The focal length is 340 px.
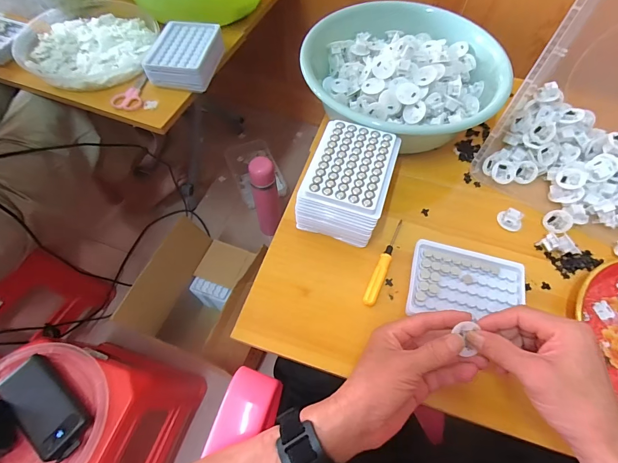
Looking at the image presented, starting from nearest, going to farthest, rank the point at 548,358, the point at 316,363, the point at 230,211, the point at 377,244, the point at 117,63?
the point at 548,358, the point at 316,363, the point at 377,244, the point at 117,63, the point at 230,211

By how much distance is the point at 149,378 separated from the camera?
24.22 inches

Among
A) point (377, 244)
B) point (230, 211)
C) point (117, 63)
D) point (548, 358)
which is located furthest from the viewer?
point (230, 211)

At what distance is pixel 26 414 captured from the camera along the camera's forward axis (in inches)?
19.80

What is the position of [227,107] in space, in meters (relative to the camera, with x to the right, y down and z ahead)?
(-0.238, -0.362, 0.983)

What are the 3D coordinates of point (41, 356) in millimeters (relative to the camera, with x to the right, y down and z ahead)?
(-430, 202, 554)

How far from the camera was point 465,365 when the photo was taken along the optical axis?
1.044 feet

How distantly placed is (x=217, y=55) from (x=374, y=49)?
265mm

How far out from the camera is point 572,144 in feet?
1.51

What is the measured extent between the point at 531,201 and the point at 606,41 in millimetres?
280

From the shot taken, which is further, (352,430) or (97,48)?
(97,48)

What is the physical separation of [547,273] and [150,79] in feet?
2.10

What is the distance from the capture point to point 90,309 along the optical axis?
31.93 inches

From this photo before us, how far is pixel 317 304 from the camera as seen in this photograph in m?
0.41

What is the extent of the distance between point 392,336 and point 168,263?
543mm

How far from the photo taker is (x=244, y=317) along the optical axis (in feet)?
1.29

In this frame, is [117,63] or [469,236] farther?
[117,63]

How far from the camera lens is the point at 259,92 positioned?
100.6 cm

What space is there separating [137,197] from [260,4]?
1.849 ft

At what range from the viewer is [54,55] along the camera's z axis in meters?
0.55

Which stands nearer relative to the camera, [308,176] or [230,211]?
[308,176]

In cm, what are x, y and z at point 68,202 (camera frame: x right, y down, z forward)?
(-53.0, -6.4, 75.4)

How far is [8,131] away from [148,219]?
43.0 centimetres
